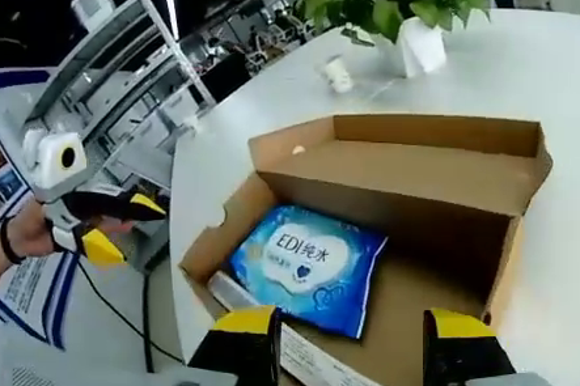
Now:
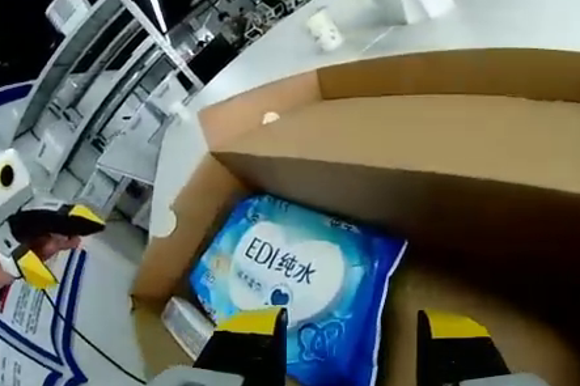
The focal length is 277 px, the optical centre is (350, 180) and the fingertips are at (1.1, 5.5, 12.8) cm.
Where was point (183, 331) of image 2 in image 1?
[227, 294]
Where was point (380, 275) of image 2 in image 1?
[369, 257]
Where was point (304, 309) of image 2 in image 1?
[320, 277]
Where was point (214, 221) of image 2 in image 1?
[251, 221]
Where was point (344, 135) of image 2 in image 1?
[357, 170]
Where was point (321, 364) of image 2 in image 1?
[328, 312]
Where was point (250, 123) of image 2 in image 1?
[284, 152]
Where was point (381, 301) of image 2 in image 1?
[369, 272]
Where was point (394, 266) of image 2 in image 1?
[378, 251]
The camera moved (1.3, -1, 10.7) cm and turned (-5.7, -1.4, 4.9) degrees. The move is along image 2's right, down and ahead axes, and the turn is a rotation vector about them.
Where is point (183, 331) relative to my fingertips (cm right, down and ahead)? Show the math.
Match in image 1: (227, 294)
Lens distortion: too large to triangulate
Depth ≈ 15.6 cm
Right of the camera ≈ -12.4 cm
Down from the camera ≈ 11.2 cm
Offset = (right, down, depth) - fingertips = (-12.4, 11.2, 15.6) - (1.1, 5.5, 12.8) = (-13.5, 5.7, 2.8) cm
Between the fingers? no
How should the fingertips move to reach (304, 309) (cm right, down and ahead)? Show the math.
Match in image 1: (320, 277)
Lens distortion: too large to triangulate
Depth ≈ 15.7 cm
Right of the camera ≈ -2.9 cm
Down from the camera ≈ 8.0 cm
Offset = (right, down, depth) - fingertips = (-2.9, 8.0, 15.7) - (1.1, 5.5, 12.8) = (-4.0, 2.5, 2.9) cm
Between the fingers? no
